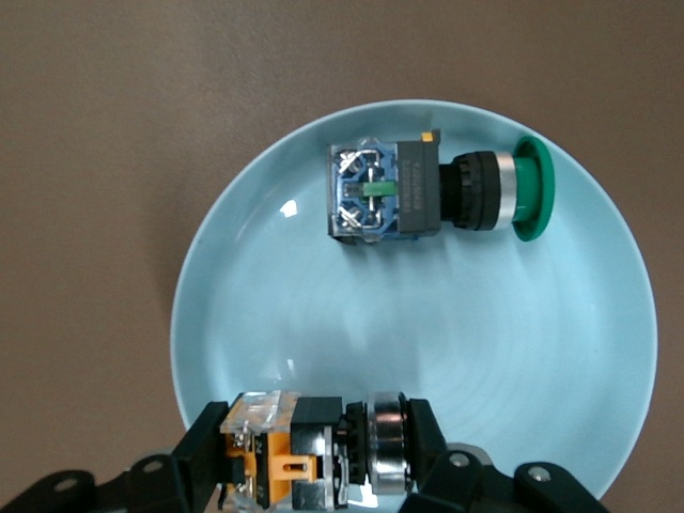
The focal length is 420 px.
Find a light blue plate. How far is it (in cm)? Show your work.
Position in the image: (526, 339)
Edge pixels: (193, 242), (656, 321)
Apparent span = √((656 − 193)² + (321 − 242)²) = 470 px
True span ≈ 17.6 cm
Depth = focal length × true span ÷ apparent span = 420 × 17.6 ÷ 470 = 15.7 cm
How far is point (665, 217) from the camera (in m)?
0.17
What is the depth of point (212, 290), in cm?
16.8
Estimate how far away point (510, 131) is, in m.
0.15
